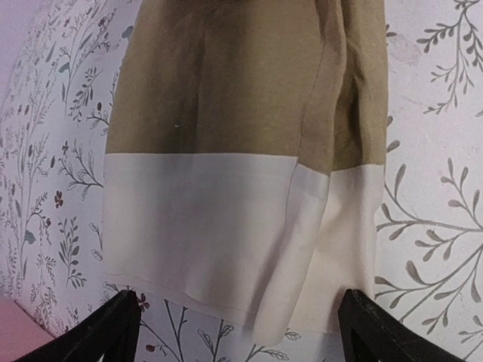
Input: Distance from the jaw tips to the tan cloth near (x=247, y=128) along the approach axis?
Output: 2.0 in.
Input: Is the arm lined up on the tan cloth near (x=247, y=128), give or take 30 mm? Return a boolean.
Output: False
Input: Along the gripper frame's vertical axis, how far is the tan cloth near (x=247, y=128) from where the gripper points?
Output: Up by 2.3 in.
